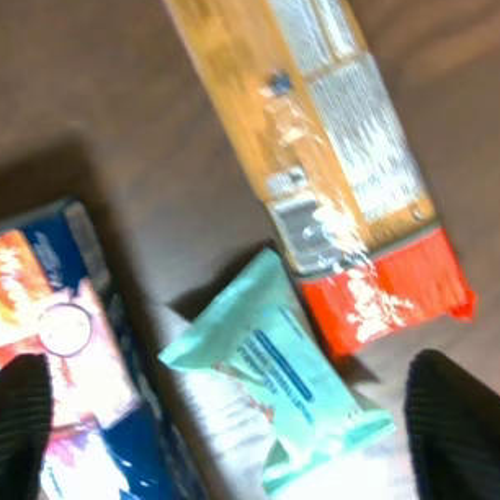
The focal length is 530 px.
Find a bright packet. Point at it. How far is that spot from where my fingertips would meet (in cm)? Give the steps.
Where the fingertips would meet: at (230, 398), depth ≈ 9.5 cm
Bright packet: at (245, 342), depth ≈ 28.8 cm
Ahead = object depth - fingertip depth = 28.8 - 9.5 = 19.3 cm
Right of the fingertips ≈ 0.8 cm
Down from the fingertips ≈ 4.1 cm
Total distance = √(ahead² + right² + down²) = √(19.3² + 0.8² + 4.1²) = 19.7 cm
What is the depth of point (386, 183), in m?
0.277
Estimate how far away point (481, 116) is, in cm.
30.3
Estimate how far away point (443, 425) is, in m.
0.079
